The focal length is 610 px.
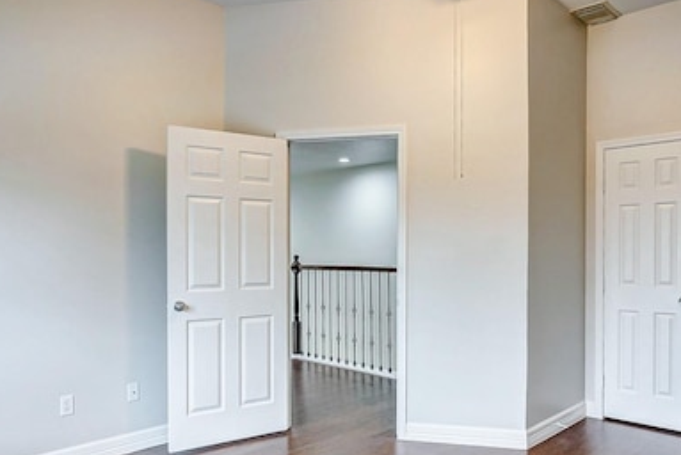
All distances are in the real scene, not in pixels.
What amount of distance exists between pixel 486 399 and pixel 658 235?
1613 millimetres

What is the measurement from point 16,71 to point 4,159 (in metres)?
0.46

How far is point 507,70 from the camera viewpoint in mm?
3694

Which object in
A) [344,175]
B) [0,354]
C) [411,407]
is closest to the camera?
[0,354]

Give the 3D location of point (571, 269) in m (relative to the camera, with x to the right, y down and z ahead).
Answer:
(1.59, 0.29, 4.07)

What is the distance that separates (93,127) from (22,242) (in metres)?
0.77

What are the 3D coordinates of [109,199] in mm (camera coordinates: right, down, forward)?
(-1340, -152, 3646)

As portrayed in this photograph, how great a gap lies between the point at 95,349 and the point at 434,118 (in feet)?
8.04

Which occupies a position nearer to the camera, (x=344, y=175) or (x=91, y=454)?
(x=91, y=454)

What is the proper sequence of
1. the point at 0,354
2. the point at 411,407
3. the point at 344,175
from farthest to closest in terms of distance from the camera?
the point at 344,175 > the point at 411,407 > the point at 0,354

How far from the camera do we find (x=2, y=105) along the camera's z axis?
3.26 meters

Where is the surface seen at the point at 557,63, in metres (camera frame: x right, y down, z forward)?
(1.42, -1.06, 3.96)

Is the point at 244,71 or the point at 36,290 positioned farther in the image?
the point at 244,71

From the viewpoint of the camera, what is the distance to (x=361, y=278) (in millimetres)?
6432

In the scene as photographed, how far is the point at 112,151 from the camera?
367 cm

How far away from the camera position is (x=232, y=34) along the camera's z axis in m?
4.24

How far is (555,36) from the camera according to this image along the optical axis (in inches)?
155

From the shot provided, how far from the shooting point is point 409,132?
3.87 m

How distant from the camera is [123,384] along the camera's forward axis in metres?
3.67

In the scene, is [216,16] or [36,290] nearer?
[36,290]

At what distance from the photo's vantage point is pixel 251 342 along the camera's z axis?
3873mm

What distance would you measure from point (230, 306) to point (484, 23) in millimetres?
2336

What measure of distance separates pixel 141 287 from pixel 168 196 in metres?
0.59
